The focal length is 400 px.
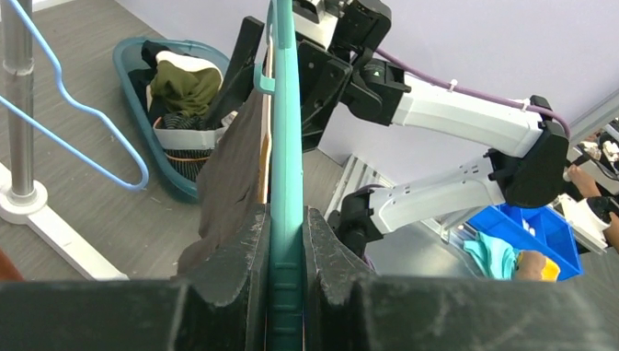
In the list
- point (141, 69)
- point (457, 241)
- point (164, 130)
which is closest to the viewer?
point (164, 130)

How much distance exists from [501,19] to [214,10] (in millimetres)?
597

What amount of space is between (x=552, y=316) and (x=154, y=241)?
2.038 feet

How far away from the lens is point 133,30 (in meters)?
0.861

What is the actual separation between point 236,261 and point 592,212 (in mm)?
1643

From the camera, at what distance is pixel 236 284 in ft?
0.246

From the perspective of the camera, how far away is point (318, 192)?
860mm

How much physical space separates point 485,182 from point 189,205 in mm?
460

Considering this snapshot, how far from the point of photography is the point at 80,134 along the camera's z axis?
0.634 m

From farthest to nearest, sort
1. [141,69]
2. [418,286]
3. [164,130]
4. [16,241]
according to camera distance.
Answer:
[141,69]
[164,130]
[16,241]
[418,286]

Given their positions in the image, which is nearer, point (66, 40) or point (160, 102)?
point (160, 102)

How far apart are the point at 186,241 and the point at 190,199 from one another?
0.081 metres

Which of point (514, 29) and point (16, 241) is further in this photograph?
point (514, 29)

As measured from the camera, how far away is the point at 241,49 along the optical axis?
405mm

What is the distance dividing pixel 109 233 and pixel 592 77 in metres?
0.865

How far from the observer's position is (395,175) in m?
0.999

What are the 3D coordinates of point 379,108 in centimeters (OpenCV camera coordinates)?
(8.5, -8.2, 48.9)

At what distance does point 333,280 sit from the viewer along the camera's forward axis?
0.260ft

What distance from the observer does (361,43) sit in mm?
459

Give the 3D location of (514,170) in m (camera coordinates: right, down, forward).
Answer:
(0.269, -0.006, 0.534)

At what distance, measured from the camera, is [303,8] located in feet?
1.230

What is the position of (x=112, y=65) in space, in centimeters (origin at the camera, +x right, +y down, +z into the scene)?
(-39.2, -21.8, 76.3)

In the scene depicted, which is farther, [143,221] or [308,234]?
[143,221]
